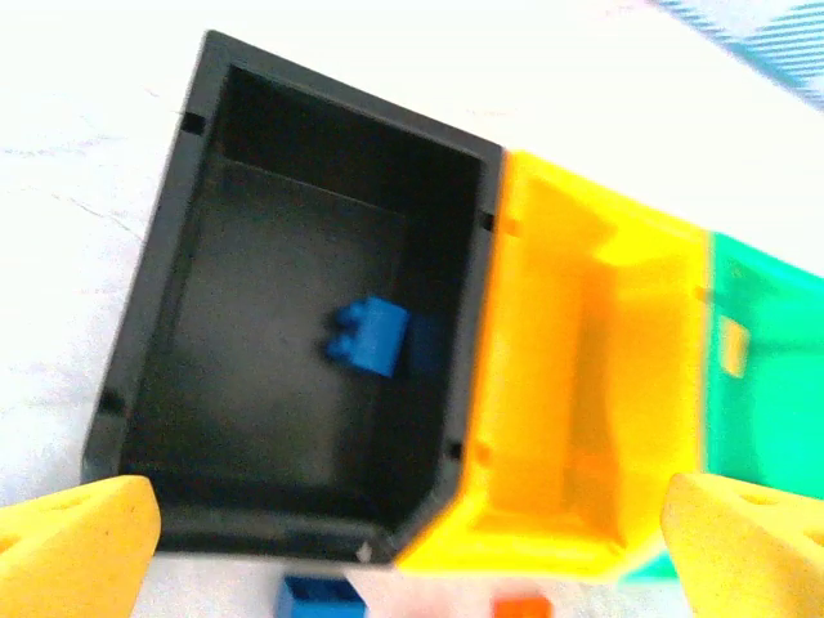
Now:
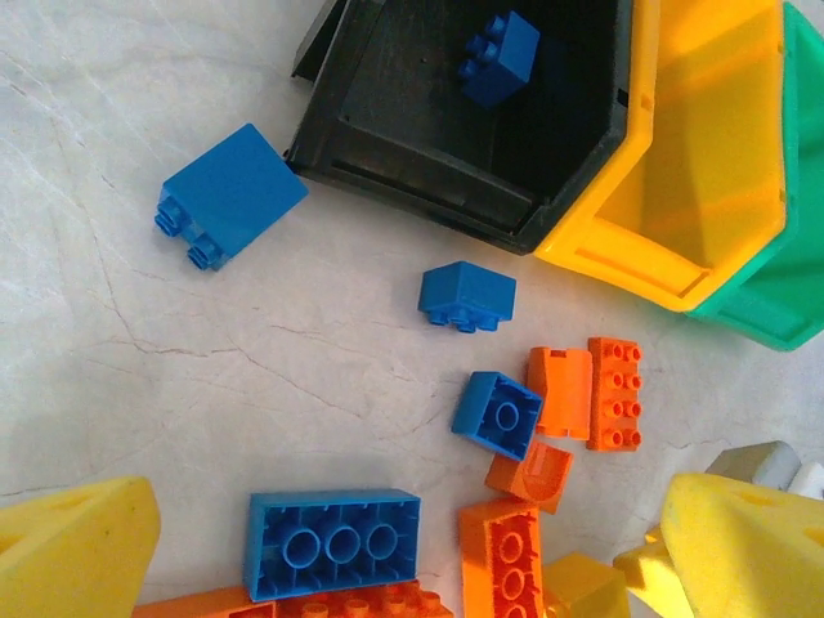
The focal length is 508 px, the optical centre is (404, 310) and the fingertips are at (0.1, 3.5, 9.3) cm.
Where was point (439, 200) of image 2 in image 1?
[265, 542]
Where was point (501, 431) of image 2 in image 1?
out of view
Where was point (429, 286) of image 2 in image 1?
[280, 602]
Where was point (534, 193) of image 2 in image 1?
[375, 526]
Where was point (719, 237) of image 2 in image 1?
[633, 511]
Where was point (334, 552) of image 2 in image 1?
out of view
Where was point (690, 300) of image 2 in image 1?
[605, 577]
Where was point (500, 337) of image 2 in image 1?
out of view
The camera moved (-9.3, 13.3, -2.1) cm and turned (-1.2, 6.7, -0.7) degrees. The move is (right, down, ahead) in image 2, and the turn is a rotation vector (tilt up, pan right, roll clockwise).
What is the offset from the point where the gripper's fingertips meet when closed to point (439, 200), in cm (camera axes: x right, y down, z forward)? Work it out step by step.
Same point in image 1: (265, 542)
Lens distortion: small
Without the rotation = (265, 542) rotated by (1.2, -6.7, 0.7) degrees = (197, 536)
Disparity in y = 536 - 200 = 336 px
Pixels from centre = 536 - 310 = 226 px
Depth = (focal length * move down - pixels from centre * move ahead) / disparity = (508 * 13.3 - 226 * (-2.1)) / 336 = (6756.4 - (-474.6)) / 336 = 7231 / 336 = 21.5 cm
Right of the camera = (x - centre x) * depth / focal length = (439 - 404) * 21.5 / 508 = 1.5 cm
Down from the camera = (y - centre y) * depth / focal length = (200 - 310) * 21.5 / 508 = -4.7 cm
From the fingertips = (right, down, depth) - fingertips = (1.5, -4.7, 21.5) - (0.1, 3.5, 9.3) = (1.4, -8.2, 12.2) cm
If I closed now, would that point be between the fingertips? no
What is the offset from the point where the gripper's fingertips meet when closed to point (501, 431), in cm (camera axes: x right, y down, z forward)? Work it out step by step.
Same point in image 1: out of view, so can't triangulate
Depth by eye ~ 23.7 cm
Right of the camera = (x - centre x) * depth / focal length = (501 - 404) * 23.7 / 508 = 4.5 cm
Down from the camera = (y - centre y) * depth / focal length = (431 - 310) * 23.7 / 508 = 5.6 cm
From the fingertips = (right, down, depth) - fingertips = (4.5, 5.6, 23.7) - (0.1, 3.5, 9.3) = (4.4, 2.1, 14.4) cm
If I closed now, would that point be between the fingertips? no
